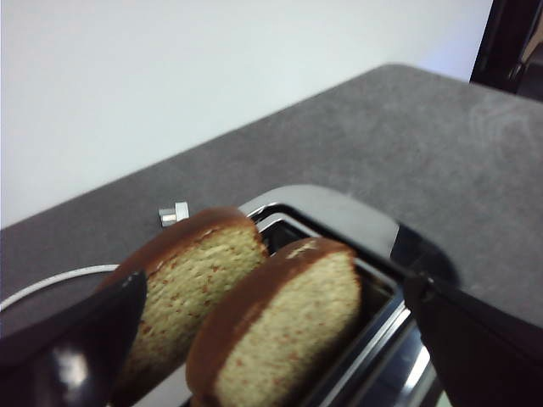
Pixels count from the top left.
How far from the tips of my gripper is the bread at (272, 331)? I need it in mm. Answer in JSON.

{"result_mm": 44}

